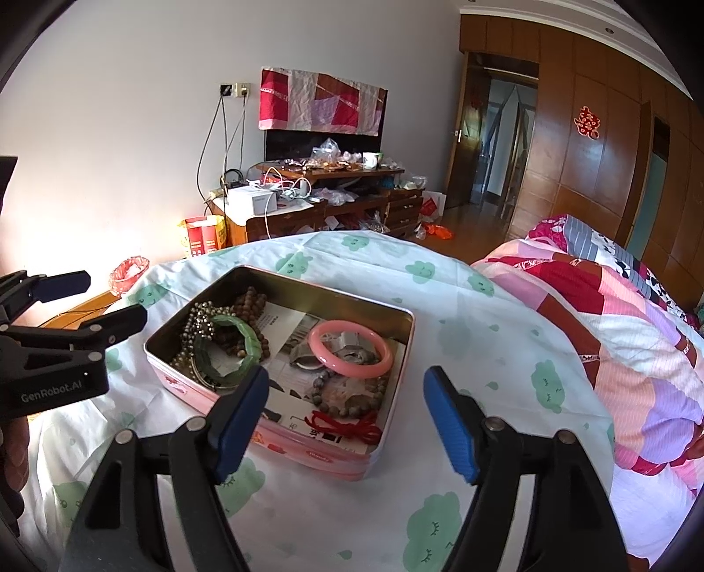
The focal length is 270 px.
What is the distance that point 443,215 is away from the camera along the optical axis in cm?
283.6

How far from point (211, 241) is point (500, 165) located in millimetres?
4826

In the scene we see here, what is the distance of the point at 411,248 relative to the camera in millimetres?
449

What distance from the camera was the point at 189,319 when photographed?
0.740 feet

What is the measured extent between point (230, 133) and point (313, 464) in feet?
5.107

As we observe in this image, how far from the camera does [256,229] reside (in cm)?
111.5

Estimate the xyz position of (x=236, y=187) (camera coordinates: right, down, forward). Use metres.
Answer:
(-0.602, -0.631, 1.334)

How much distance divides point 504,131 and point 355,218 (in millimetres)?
4018

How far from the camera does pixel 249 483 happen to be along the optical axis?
147mm

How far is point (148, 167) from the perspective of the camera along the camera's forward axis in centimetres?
97.5

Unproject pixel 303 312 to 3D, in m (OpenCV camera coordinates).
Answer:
(-0.045, 0.014, 0.298)

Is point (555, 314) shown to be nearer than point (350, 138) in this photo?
Yes

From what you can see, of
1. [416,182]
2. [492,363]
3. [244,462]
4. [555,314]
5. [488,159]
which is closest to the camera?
[244,462]

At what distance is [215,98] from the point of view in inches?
39.44

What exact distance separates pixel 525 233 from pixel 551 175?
2.432ft

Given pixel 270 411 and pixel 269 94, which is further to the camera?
pixel 269 94

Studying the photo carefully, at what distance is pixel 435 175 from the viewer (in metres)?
2.642

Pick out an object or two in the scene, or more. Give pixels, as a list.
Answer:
- pink bangle (350, 348)
- pink tin (282, 423)
